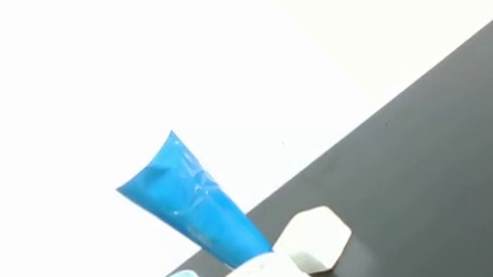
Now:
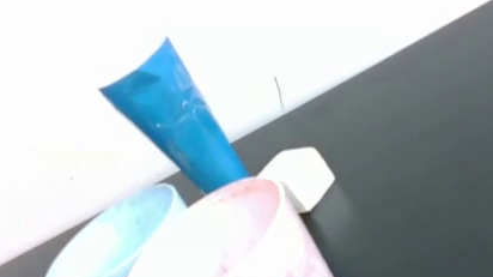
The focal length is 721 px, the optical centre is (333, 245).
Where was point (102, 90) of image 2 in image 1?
[118, 189]
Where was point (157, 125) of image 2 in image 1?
[174, 212]
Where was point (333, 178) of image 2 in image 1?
[350, 232]
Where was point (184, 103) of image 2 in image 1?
[196, 188]
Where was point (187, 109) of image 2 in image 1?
[200, 193]
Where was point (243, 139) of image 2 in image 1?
[260, 205]
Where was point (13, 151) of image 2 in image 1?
[51, 251]
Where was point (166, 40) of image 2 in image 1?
[171, 133]
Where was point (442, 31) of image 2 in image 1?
[434, 70]
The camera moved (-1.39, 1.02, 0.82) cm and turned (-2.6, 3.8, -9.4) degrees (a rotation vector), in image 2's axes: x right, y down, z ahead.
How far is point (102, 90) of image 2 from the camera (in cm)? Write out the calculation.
Same point in image 1: (118, 189)
Lens distortion: small
Corrected for the turn = (118, 189) rotated by (2.6, -3.8, 9.4) degrees = (79, 115)
Shift in y = 115 − 90 = 25 px
Pixels from centre = 115 − 245 = -130 px
Depth = (focal length × move down − pixels from centre × move ahead) ÷ shift = (721 × 1.02 − (-130) × 0.82) ÷ 25 = (735.42 − (-106.6)) ÷ 25 = 842.02 ÷ 25 = 33.7 cm
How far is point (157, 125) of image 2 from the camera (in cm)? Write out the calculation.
Same point in image 1: (174, 212)
Lens distortion: small
Corrected for the turn = (174, 212) rotated by (2.6, -3.8, 9.4) degrees = (133, 148)
Shift in x = 133 − 157 = -24 px
Pixels from centre = 133 − 333 = -200 px
Depth = (focal length × move right − pixels from centre × move ahead) ÷ shift = (721 × (-1.39) − (-200) × 0.82) ÷ (-24) = (-1002.19 − (-164)) ÷ (-24) = -838.19 ÷ (-24) = 34.9 cm
